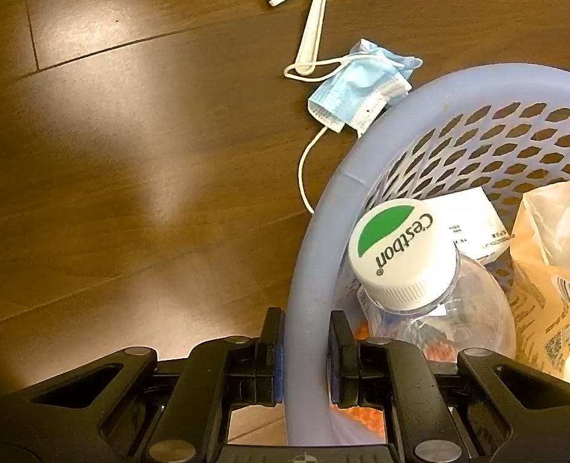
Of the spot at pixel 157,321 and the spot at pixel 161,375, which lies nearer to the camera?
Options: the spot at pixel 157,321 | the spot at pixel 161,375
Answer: the spot at pixel 161,375
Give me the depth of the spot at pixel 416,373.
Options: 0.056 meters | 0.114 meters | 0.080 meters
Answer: 0.080 meters
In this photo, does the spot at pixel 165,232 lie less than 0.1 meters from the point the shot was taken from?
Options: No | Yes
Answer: No
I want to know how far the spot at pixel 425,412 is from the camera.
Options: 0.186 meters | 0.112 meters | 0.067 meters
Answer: 0.067 meters
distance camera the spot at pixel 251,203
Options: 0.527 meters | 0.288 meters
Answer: 0.288 meters
